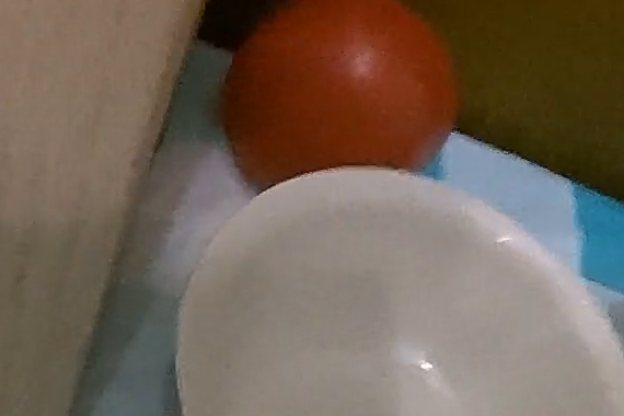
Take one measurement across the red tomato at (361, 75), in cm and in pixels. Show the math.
True size ≈ 6.5 cm
Edges: (222, 94), (453, 64)
Apparent size = sqrt((453 - 222)^2 + (94 - 64)^2) = 233 px
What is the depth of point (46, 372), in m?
0.152
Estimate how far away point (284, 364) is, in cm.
18.8
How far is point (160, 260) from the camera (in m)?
0.218
